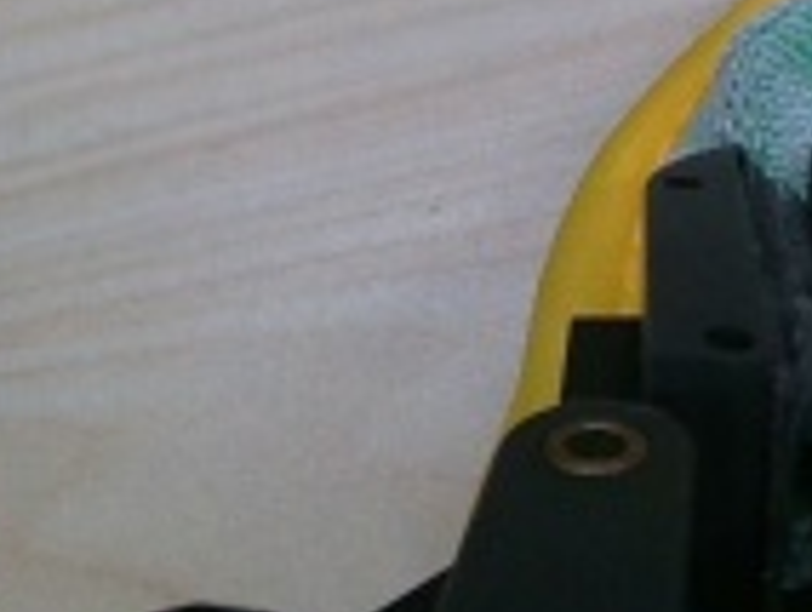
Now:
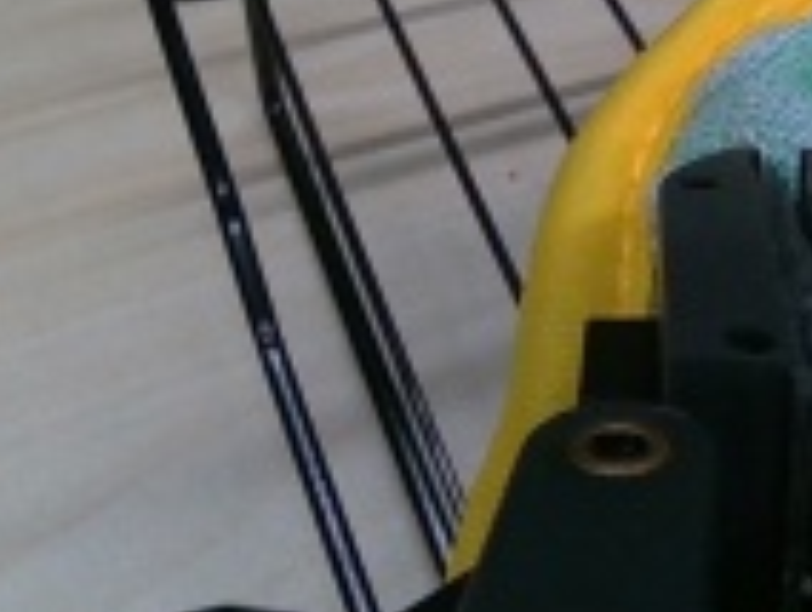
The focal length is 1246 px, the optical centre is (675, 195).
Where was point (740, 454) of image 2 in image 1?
on the gripper
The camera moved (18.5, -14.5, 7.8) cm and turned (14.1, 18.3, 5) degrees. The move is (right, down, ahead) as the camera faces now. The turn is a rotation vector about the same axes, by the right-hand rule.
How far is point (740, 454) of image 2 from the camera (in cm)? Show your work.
Same point in image 1: it moves with the camera, so can't triangulate
Depth by eye: about 7.9 cm
